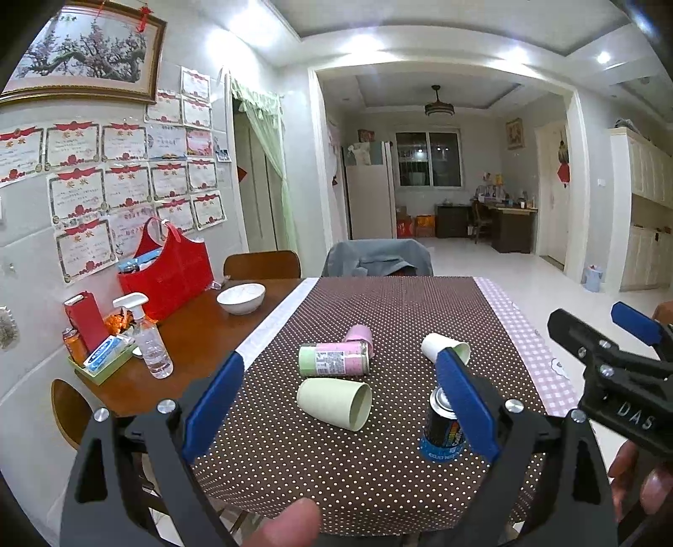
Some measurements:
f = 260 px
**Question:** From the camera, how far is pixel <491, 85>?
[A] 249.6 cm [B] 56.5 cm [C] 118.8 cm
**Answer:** [A] 249.6 cm

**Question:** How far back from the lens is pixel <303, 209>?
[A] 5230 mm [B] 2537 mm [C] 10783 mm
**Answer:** [B] 2537 mm

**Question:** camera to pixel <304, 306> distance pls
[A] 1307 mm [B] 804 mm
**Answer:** [B] 804 mm

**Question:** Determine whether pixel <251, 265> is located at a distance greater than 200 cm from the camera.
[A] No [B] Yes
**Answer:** [A] No

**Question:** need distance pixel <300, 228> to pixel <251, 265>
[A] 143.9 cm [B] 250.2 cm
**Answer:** [A] 143.9 cm

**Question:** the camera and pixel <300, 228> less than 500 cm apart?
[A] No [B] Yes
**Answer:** [B] Yes

